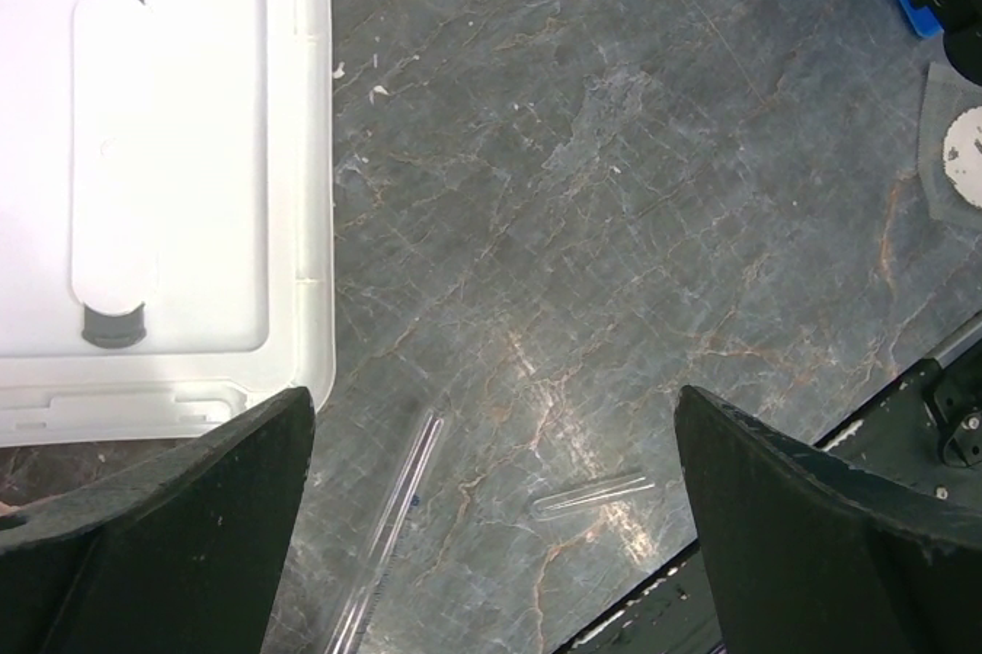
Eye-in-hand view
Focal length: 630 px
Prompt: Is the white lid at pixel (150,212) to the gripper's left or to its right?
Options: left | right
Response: left

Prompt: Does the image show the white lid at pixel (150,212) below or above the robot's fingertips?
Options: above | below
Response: above

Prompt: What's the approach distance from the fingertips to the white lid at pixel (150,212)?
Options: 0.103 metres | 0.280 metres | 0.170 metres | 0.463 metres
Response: 0.170 metres

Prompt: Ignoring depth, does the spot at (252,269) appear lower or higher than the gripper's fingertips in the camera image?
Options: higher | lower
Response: higher

